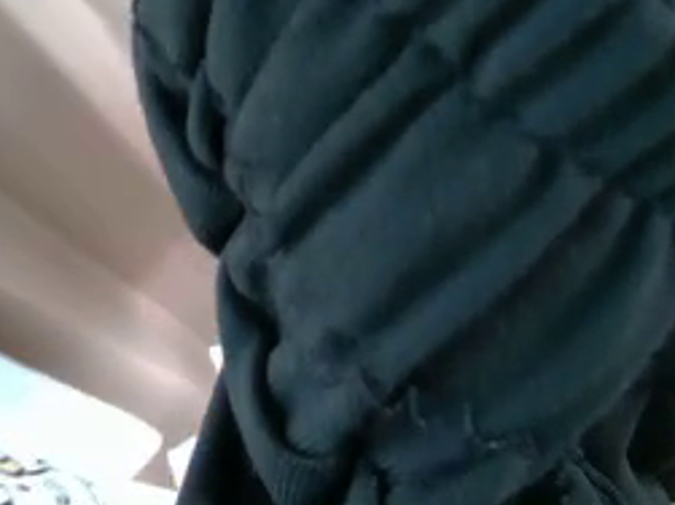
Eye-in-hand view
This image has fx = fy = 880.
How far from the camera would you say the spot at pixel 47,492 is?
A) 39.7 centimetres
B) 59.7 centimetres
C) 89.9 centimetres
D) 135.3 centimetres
B) 59.7 centimetres
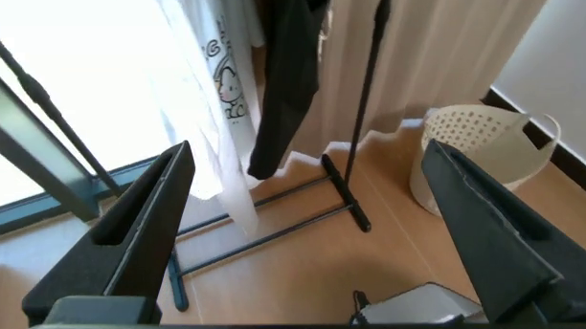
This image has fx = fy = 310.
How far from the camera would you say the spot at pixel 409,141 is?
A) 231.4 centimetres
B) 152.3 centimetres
B) 152.3 centimetres
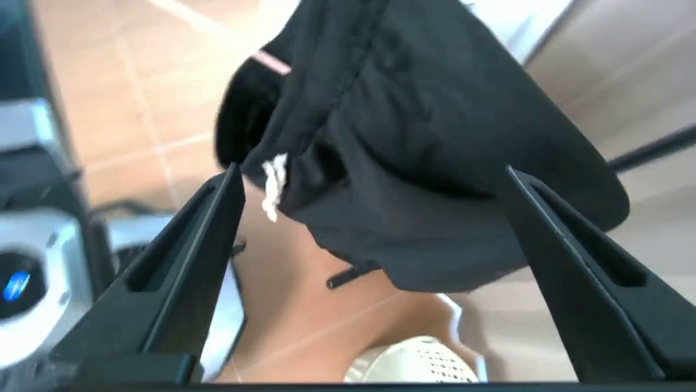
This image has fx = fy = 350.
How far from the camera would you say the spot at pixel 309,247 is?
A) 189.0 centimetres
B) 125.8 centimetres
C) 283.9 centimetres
B) 125.8 centimetres
